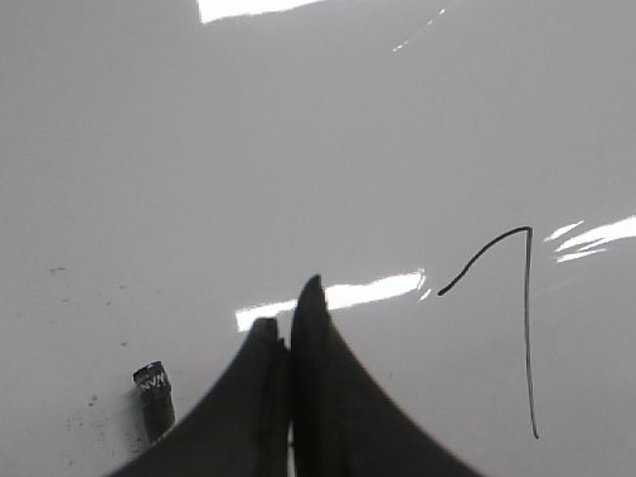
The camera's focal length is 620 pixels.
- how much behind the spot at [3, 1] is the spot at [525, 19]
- My estimate is 72mm.
